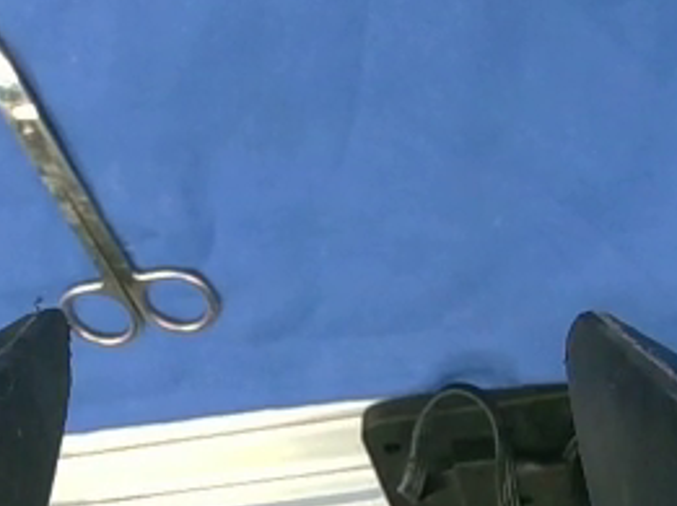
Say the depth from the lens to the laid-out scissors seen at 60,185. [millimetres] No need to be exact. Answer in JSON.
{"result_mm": 301}
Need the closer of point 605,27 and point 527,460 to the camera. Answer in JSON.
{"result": "point 605,27"}
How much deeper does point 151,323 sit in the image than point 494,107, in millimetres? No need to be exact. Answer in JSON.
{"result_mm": 62}
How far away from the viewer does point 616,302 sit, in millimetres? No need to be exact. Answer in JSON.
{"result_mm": 316}
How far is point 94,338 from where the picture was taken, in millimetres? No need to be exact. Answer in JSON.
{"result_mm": 345}
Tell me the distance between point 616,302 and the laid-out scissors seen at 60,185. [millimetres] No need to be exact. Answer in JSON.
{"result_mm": 172}
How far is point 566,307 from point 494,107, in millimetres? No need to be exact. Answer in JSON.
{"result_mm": 77}
